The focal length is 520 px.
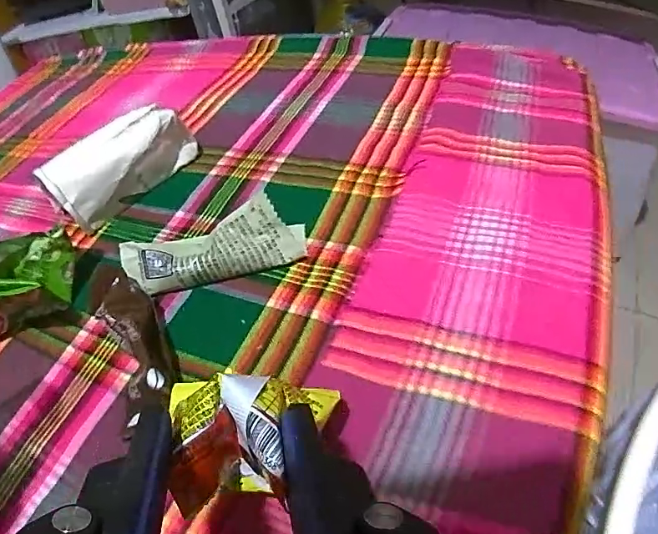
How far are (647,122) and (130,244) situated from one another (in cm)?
72.3

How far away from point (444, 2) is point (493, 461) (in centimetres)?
106.8

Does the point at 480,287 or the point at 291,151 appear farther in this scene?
the point at 291,151

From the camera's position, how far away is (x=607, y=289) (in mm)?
196

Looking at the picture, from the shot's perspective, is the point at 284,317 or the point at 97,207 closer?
the point at 284,317

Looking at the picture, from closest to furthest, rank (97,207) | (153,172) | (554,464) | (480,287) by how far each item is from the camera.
(554,464), (480,287), (97,207), (153,172)

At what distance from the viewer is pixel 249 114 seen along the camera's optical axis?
0.33m

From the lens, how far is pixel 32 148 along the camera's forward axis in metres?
0.35

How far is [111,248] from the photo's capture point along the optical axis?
0.25 m

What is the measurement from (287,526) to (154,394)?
65 mm

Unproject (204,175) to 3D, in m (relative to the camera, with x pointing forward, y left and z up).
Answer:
(0.284, 0.070, 0.053)

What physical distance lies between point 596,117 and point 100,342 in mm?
313

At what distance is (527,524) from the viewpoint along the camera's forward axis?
0.444ft

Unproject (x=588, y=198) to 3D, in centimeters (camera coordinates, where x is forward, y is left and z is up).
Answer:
(23.2, -13.1, 3.5)

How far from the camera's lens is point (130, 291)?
20.3cm

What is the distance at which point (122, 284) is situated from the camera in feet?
0.67

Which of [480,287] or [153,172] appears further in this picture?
[153,172]

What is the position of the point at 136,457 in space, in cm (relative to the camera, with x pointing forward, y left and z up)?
(9.0, 3.6, -3.7)

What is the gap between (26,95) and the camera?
0.46 meters

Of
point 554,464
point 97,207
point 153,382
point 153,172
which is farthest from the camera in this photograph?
point 153,172

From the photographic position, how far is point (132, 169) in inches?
10.36

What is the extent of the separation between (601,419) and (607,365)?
0.077 feet
